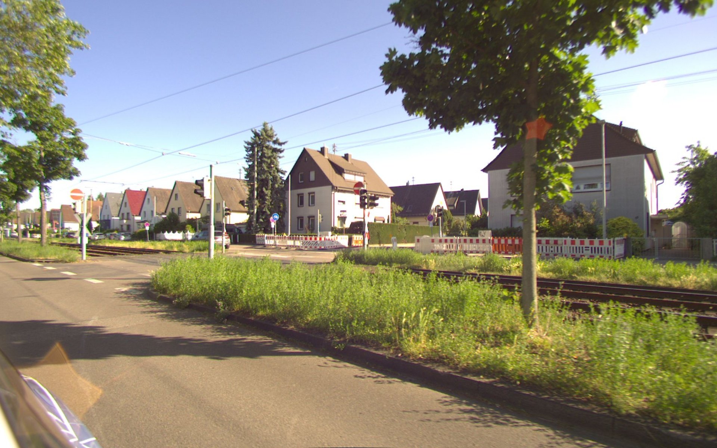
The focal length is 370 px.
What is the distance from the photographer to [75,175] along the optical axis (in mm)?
23922

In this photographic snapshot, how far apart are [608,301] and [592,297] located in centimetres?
33

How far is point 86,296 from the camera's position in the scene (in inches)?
349

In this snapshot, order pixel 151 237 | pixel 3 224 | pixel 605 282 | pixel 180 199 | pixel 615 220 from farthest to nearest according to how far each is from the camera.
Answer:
pixel 180 199, pixel 151 237, pixel 3 224, pixel 615 220, pixel 605 282

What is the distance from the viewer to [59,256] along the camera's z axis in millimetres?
20624

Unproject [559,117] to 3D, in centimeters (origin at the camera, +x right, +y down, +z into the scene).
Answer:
(249, -124, 449)

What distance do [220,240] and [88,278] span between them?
56.0 feet

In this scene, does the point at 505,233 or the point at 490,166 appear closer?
the point at 505,233

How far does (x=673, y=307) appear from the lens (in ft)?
24.5

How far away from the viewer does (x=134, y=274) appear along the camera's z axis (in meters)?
13.4

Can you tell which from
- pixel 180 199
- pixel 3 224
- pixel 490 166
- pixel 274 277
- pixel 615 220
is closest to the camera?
pixel 274 277

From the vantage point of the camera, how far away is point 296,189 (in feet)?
152

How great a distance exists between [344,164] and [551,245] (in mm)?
32508

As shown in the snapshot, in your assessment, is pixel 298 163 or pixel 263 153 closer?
pixel 263 153

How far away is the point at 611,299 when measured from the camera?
8131 mm

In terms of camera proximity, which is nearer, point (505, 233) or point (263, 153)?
point (505, 233)

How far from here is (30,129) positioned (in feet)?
79.7

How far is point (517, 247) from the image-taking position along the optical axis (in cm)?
2481

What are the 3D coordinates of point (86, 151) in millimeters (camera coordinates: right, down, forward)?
(-17550, -4596, 24509)

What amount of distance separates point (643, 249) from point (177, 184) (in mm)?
69160

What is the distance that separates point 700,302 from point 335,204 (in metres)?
35.8

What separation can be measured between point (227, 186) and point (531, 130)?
61.2 meters

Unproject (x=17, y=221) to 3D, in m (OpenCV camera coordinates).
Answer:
(-27.32, -0.08, 30.38)
